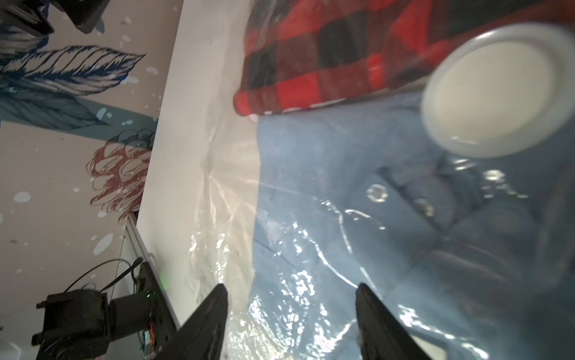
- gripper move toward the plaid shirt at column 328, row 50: Right by 1.2 inches, up by 3.9 inches, forward by 4.3 inches
